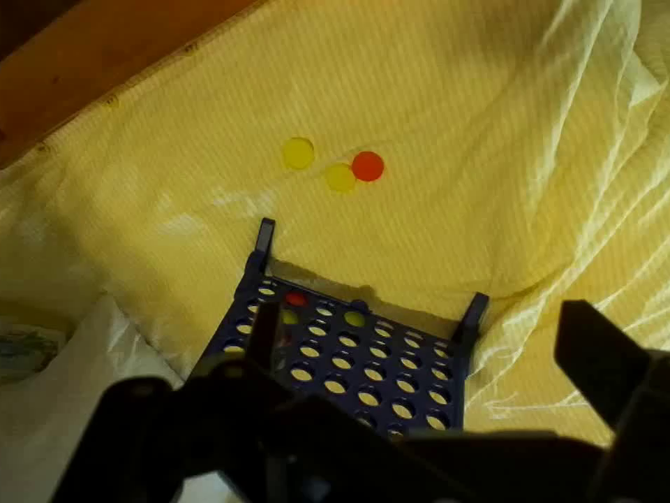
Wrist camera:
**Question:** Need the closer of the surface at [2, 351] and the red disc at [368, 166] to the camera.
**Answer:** the red disc at [368, 166]

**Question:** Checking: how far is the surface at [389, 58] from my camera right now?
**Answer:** about 46.2 cm

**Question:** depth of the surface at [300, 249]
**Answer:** about 60.8 cm

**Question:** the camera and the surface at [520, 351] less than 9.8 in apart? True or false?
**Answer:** false

